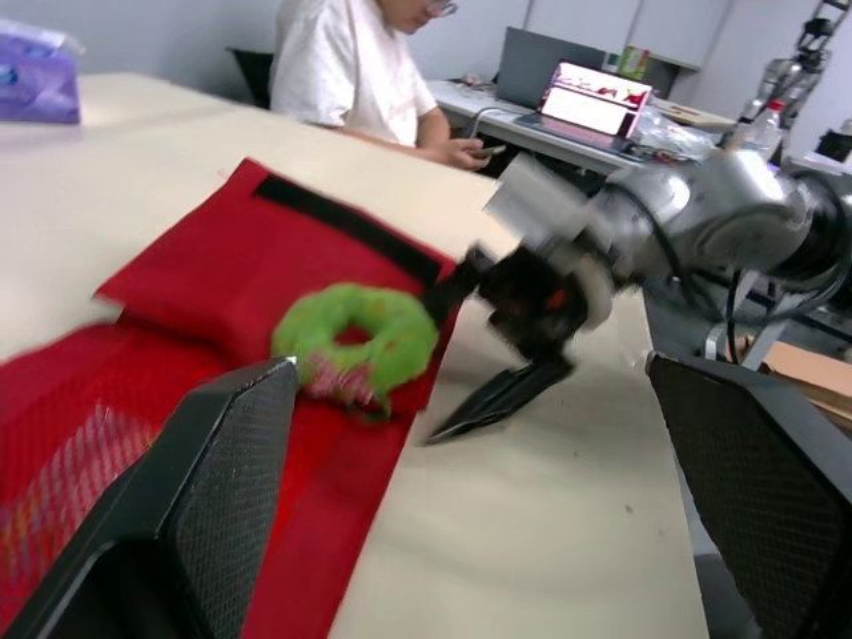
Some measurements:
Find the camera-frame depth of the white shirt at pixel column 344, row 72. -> It's roughly 95.5 centimeters from the lens.
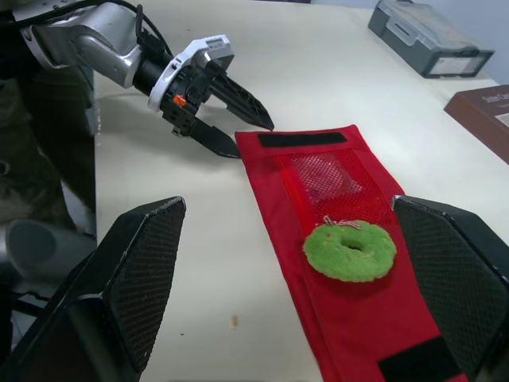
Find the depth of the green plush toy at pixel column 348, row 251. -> It's roughly 26.0 centimeters from the lens.
